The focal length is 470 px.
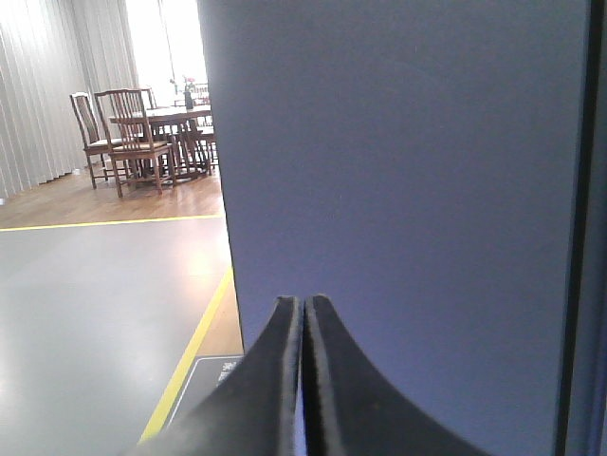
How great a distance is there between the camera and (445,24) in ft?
1.44

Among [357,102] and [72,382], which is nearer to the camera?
[357,102]

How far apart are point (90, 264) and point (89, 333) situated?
94.5cm

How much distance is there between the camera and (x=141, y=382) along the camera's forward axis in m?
1.73

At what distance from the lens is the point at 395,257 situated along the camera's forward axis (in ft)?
1.68

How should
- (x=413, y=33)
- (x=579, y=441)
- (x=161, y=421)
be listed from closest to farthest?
1. (x=413, y=33)
2. (x=579, y=441)
3. (x=161, y=421)

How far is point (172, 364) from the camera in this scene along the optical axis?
1.81 metres

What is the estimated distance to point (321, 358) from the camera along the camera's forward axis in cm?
8.7

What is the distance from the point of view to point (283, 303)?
0.11 metres

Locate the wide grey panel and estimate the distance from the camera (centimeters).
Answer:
(407, 142), 47.4 centimeters

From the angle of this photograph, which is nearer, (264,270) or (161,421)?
(264,270)

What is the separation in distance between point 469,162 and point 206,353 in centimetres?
160.2

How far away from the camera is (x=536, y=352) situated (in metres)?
0.54

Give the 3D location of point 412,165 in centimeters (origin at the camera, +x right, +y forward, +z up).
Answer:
(11.2, 48.1, 4.7)

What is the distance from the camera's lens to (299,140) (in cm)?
47.9

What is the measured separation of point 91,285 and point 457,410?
248.2cm

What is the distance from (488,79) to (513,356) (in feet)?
1.02

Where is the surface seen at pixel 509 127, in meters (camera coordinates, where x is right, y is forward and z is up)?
(0.203, 0.466, 0.083)
